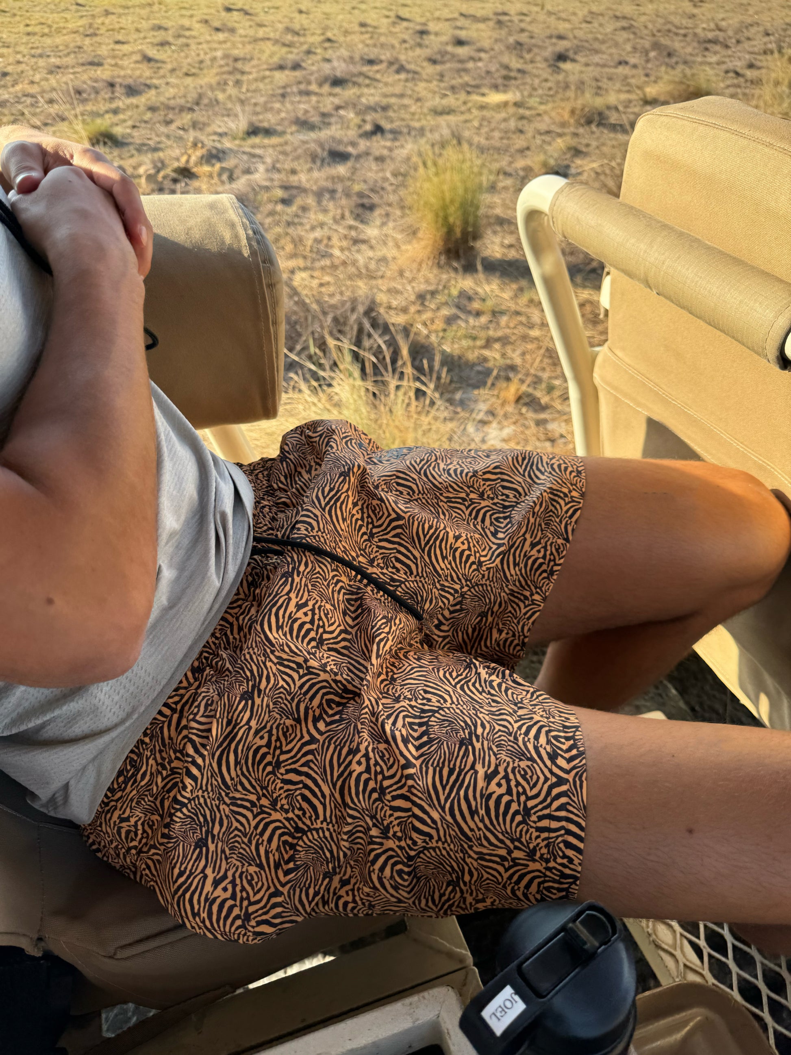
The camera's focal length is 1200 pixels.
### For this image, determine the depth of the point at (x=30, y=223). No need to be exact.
About 108 centimeters.

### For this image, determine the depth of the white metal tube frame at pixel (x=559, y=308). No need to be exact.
About 157 centimeters.

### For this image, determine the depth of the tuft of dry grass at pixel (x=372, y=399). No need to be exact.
About 264 centimeters.

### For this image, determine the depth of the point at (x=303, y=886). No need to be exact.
About 105 centimeters.

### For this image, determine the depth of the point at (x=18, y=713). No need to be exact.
About 106 centimeters.

